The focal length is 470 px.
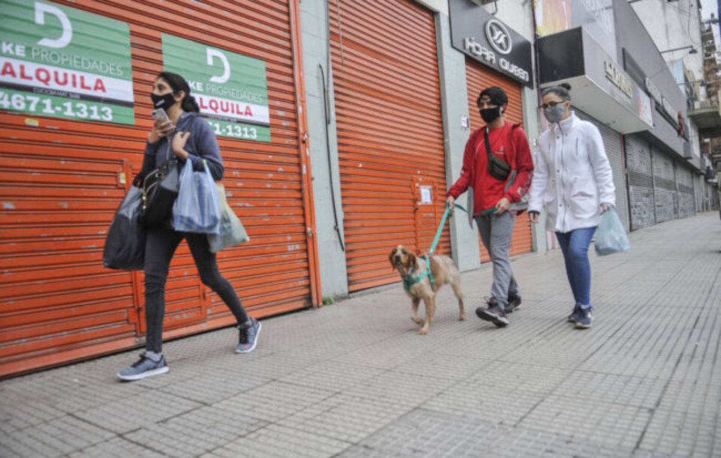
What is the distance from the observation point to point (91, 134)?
3.78 m

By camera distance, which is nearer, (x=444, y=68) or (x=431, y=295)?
(x=431, y=295)

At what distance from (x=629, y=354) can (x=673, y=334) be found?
2.25ft

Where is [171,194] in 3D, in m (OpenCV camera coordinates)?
(-1.22, -0.22, 3.02)

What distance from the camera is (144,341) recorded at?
4.00 metres

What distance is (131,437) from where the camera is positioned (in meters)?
2.16

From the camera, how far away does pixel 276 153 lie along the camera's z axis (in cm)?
539

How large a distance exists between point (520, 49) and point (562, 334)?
968cm

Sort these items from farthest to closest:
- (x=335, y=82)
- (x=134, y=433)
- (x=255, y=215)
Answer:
(x=335, y=82), (x=255, y=215), (x=134, y=433)

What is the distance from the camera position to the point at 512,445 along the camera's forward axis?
1874 millimetres

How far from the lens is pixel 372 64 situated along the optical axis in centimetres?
707

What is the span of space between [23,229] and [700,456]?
4132mm

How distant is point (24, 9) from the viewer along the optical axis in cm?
349

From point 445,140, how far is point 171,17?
5.29 m

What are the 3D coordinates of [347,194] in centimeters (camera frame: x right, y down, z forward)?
(-18, -47, 641)

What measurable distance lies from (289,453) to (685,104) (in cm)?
4610

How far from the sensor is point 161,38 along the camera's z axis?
4387mm

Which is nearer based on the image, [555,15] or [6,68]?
[6,68]

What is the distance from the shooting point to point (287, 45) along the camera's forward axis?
18.6 feet

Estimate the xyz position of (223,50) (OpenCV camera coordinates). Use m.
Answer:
(-1.45, -1.89, 4.95)

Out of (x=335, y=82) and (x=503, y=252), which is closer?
(x=503, y=252)

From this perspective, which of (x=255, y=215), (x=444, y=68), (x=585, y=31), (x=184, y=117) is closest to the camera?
(x=184, y=117)

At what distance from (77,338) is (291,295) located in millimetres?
2277
